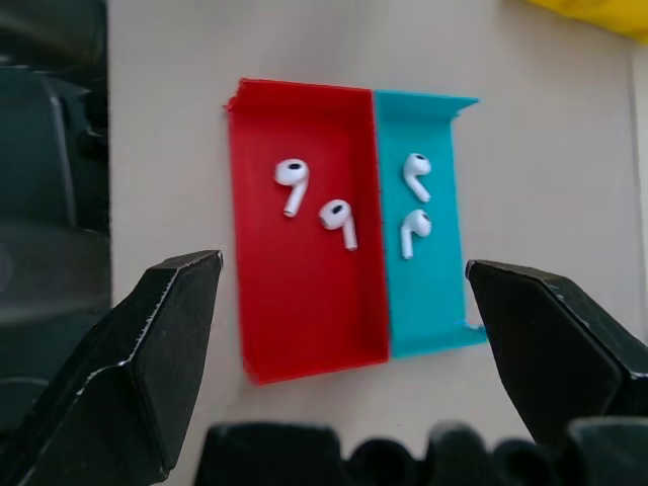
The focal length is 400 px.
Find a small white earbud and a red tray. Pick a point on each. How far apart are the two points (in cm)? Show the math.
Small white earbud: at (336, 217), depth ≈ 22.8 cm
Red tray: at (314, 313), depth ≈ 23.0 cm
Difference in the image plane ≈ 5.7 cm
Depth difference = 23.0 − 22.8 = 0.2 cm
Straight-line distance = √(difference in the image plane² + depth difference²) = √(5.7² + 0.2²) = 5.7 cm
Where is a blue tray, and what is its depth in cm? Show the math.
Location: (412, 122)
Edges: (425, 94), (434, 352)
Size in the image = √((434 − 425)² + (352 − 94)²) = 258 px
Actual size ≈ 15.1 cm
Depth = focal length × actual size ÷ size in the image = 400 × 15.1 ÷ 258 = 23.4 cm
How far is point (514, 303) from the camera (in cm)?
8.0
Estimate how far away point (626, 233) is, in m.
0.33
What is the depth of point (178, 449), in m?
0.07
